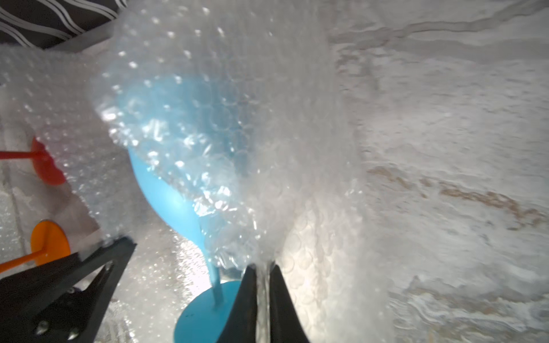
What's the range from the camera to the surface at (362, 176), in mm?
163
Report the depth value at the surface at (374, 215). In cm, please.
16.3
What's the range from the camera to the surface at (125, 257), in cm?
16.3
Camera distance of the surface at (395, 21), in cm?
15.2
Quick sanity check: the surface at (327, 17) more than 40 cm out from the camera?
No.
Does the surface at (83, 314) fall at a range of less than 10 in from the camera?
Yes.
